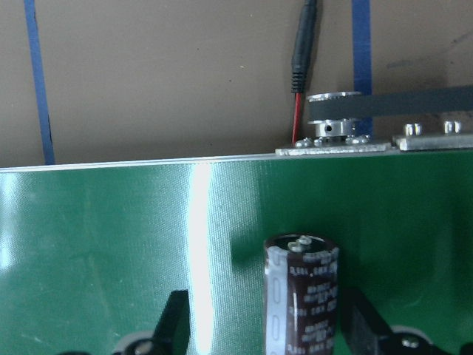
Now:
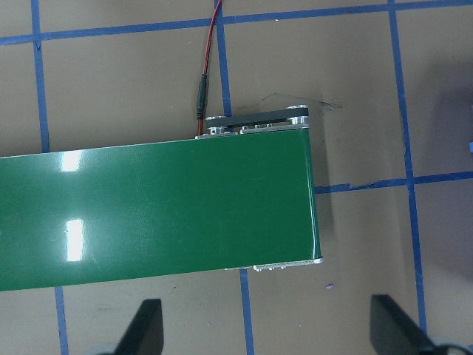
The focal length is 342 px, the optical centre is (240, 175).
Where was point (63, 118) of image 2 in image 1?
[67, 93]
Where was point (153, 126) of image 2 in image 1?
[207, 106]
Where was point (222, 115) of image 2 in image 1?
[350, 85]
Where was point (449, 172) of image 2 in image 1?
out of view
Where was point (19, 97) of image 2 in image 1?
[10, 58]
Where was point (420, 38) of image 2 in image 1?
out of view
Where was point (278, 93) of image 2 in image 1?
out of view
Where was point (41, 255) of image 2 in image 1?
[14, 338]
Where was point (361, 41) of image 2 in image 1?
out of view
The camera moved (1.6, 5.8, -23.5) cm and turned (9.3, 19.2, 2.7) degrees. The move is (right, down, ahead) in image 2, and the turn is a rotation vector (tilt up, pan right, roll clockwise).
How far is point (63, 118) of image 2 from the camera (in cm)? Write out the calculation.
Same point in image 1: (67, 93)
Lens distortion: small
With the camera's turn undone = (67, 93) rotated by (-9.3, -19.2, -2.7) degrees = (-110, 149)
Disparity in x = -110 - 63 = -173 px
Pixels from centre = -110 - 240 = -350 px
Depth = (focal length · move right - pixels from centre · move ahead) / disparity = (342 · 1.6 - (-350) · (-23.5)) / (-173) = (547.2 - 8225) / (-173) = -7677.8 / (-173) = 44.4 cm
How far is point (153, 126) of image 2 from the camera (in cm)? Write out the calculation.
Same point in image 1: (207, 106)
Lens distortion: small
With the camera's turn undone = (207, 106) rotated by (-9.3, -19.2, -2.7) degrees = (82, 164)
Disparity in x = 82 - 153 = -71 px
Pixels from centre = 82 - 240 = -158 px
Depth = (focal length · move right - pixels from centre · move ahead) / disparity = (342 · 1.6 - (-158) · (-23.5)) / (-71) = (547.2 - 3713) / (-71) = -3165.8 / (-71) = 44.6 cm
